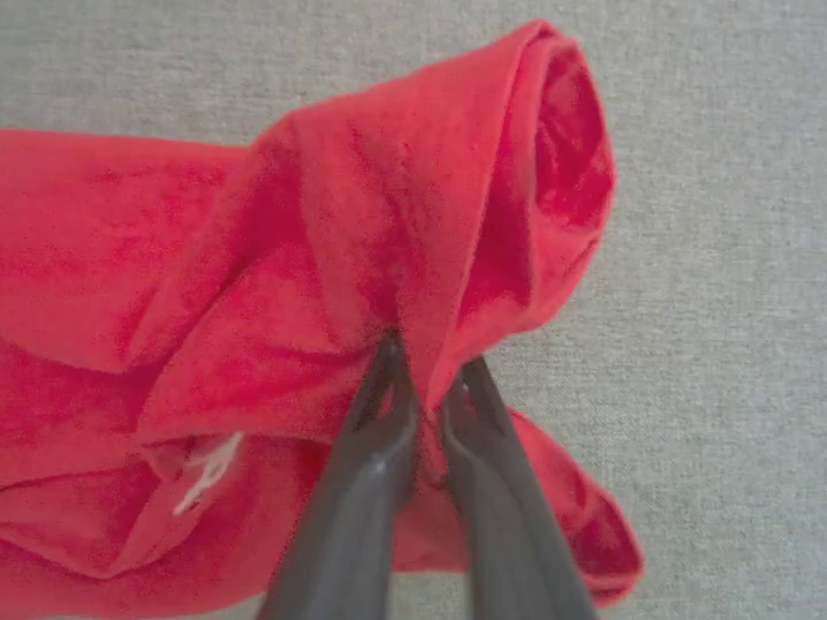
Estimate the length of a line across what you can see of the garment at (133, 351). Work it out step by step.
True span: about 10.7 cm
Endpoints: (107, 137), (165, 616)
Apparent span = sqrt((165 - 107)^2 + (616 - 137)^2) = 482 px
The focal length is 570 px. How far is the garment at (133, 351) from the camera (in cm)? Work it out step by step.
Distance = focal length * true span / apparent span = 570 * 10.7 / 482 = 12.7 cm
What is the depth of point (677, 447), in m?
0.147
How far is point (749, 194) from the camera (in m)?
0.156
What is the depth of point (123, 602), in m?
0.122
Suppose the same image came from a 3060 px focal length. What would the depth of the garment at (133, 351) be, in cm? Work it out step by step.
Distance = focal length * true span / apparent span = 3060 * 10.7 / 482 = 67.9 cm
